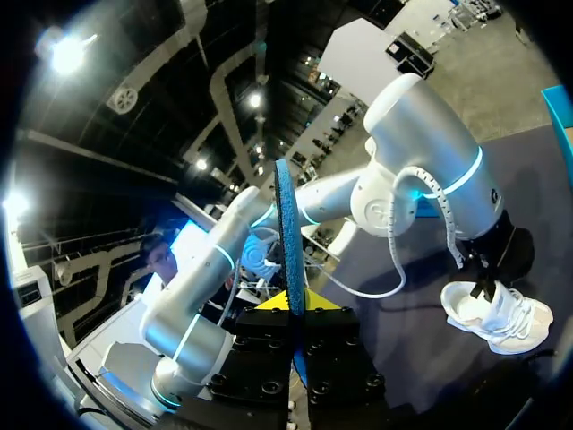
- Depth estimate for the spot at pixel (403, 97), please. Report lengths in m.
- About 0.12 m
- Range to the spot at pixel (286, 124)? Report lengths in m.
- About 7.23 m
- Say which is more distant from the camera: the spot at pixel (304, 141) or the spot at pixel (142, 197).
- The spot at pixel (304, 141)
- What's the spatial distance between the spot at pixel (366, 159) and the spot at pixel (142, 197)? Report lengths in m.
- About 6.61 m
